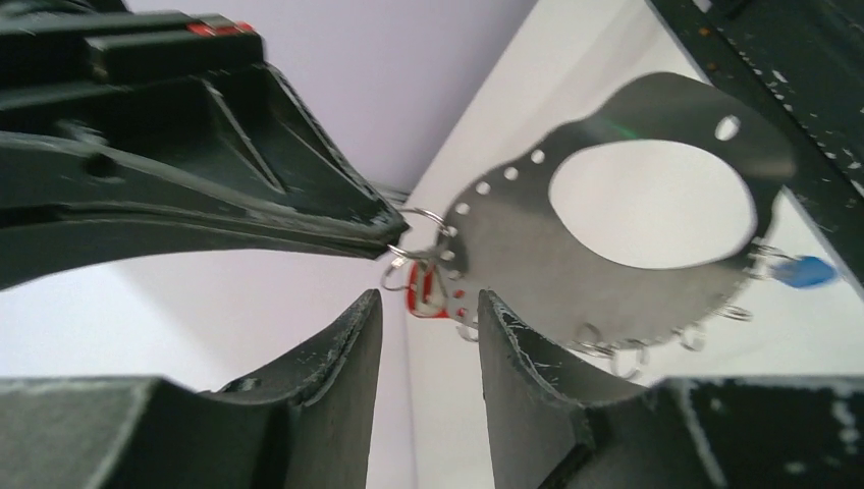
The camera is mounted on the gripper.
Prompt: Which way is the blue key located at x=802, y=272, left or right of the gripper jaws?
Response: Right, no doubt.

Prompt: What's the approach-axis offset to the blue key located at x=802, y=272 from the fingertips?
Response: Approx. 0.105 m.

